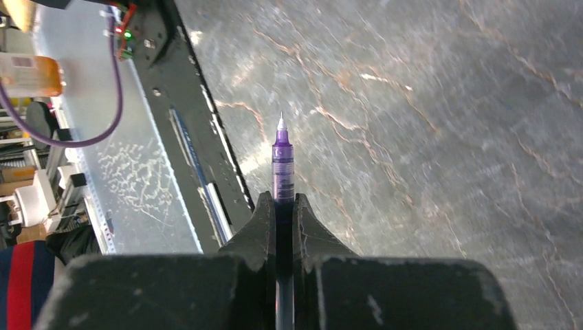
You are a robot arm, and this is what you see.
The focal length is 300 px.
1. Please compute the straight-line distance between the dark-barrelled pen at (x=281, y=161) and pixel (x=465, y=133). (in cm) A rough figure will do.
10
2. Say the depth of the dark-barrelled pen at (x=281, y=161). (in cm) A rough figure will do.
12
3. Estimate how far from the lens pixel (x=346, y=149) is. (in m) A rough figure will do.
0.20
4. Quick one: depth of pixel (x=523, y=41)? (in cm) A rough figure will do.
13
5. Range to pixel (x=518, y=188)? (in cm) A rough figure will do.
14
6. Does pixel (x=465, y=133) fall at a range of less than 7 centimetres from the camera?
Nope
